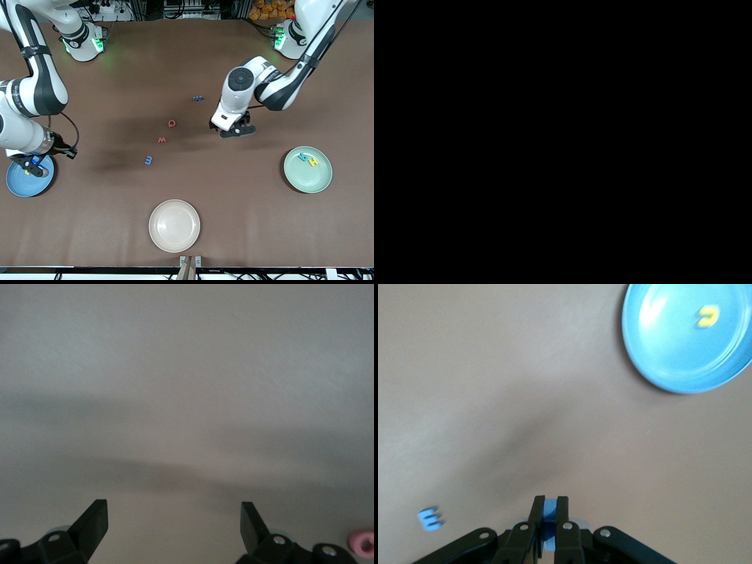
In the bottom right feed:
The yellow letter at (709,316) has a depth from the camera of 30.5 centimeters.
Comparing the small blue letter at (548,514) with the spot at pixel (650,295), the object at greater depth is the spot at pixel (650,295).
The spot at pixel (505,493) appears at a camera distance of 36.4 centimeters.
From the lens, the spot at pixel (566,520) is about 12.4 centimeters away.
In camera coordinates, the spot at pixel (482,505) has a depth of 36.8 centimeters.
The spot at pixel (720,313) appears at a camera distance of 30.6 centimeters.
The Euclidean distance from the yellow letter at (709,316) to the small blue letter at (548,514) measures 33.5 centimeters.
